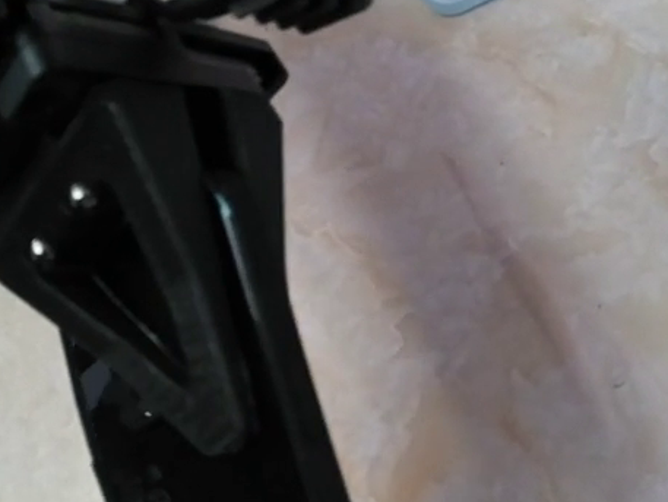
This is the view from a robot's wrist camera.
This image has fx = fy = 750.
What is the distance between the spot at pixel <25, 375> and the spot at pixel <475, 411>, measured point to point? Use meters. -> That's roughly 0.225m.
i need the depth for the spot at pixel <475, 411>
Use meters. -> Roughly 0.300m.
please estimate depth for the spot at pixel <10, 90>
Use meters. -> About 0.144m.
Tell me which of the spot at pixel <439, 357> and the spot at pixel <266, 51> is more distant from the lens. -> The spot at pixel <439, 357> is further away.
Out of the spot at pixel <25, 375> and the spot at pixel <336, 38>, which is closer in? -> It's the spot at pixel <25, 375>.
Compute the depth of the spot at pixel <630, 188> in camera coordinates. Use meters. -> The depth is 0.338m.
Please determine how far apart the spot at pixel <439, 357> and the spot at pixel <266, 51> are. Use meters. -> My estimate is 0.160m.
